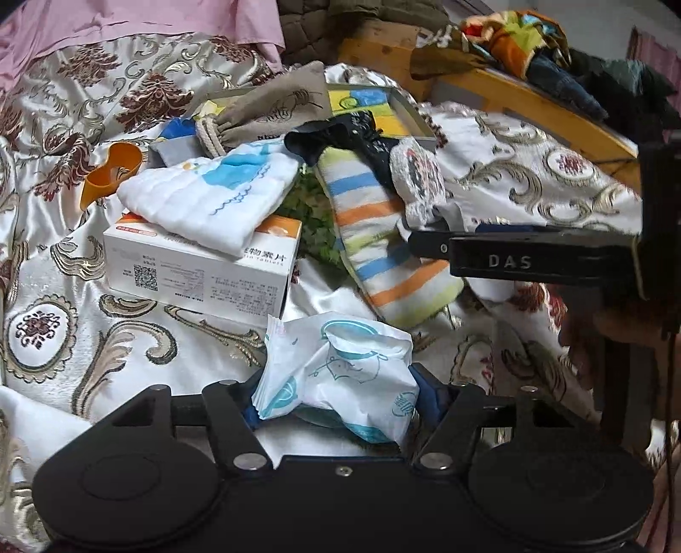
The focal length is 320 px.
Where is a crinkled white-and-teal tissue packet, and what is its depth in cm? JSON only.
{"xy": [341, 374], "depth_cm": 12.8}
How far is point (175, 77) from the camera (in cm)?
46.1
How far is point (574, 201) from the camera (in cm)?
32.5
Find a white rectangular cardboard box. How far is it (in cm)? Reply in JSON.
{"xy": [200, 263], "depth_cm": 17.0}
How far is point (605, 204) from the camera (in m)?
0.302
